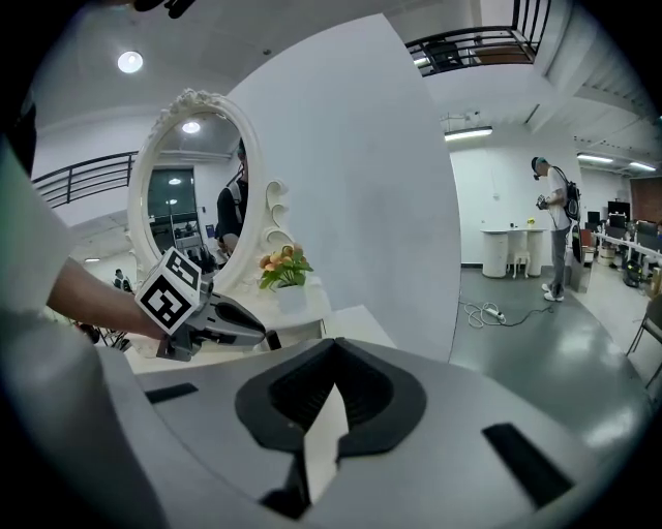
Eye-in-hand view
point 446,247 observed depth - 42.1 cm
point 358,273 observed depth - 57.4 cm
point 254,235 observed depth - 38.5 cm
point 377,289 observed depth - 56.7 cm
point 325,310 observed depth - 34.0 cm
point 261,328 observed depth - 24.4 cm
